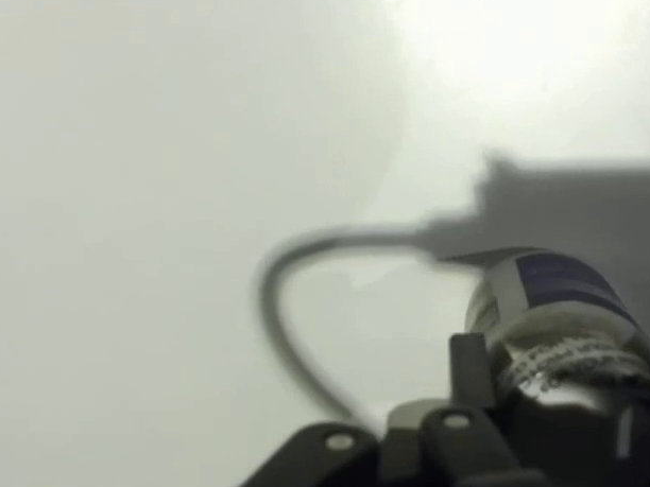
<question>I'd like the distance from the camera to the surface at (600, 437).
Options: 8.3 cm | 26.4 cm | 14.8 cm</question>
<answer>14.8 cm</answer>
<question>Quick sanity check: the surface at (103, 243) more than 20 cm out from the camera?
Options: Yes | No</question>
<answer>Yes</answer>
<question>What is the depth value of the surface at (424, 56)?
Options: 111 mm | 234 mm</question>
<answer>234 mm</answer>
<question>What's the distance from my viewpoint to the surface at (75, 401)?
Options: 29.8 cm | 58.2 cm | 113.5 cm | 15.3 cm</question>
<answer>29.8 cm</answer>
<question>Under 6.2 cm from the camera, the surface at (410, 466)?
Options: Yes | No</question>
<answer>No</answer>
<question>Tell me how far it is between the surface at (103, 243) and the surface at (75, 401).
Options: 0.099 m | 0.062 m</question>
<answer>0.062 m</answer>
